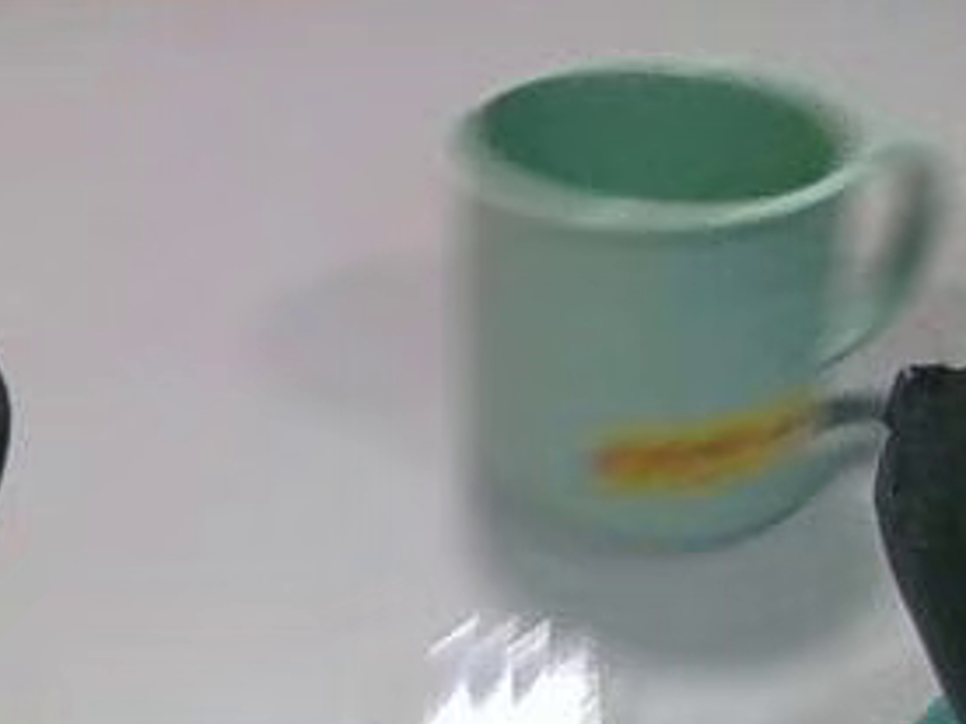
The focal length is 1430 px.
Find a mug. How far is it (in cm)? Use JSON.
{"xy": [666, 281], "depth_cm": 26.0}
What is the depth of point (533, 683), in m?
0.259
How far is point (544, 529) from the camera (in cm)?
30.2
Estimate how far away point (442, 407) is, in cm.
34.5
